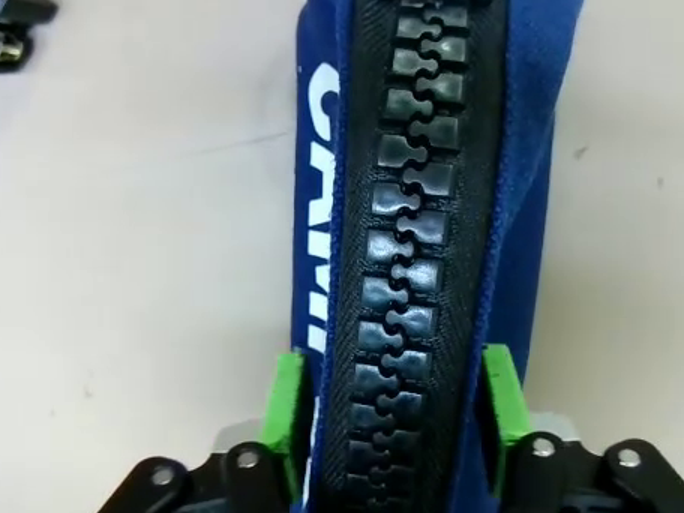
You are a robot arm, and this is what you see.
Q: Can you tell how far the spot at column 17, row 393 is from the camera?
A: about 216 mm
Q: At what distance from the camera does the spot at column 341, row 69 appear?
A: about 106 mm
Q: Work out how far the spot at column 549, row 353 is from the camera's viewpoint.
A: about 190 mm
Q: If I'm looking through this camera, how far away is the spot at column 281, row 189?
A: about 186 mm
Q: Between the spot at column 368, row 324 and the spot at column 98, row 134, what's closest to the camera?
A: the spot at column 368, row 324
Q: What's the camera depth reading for the spot at column 105, row 191?
A: about 192 mm
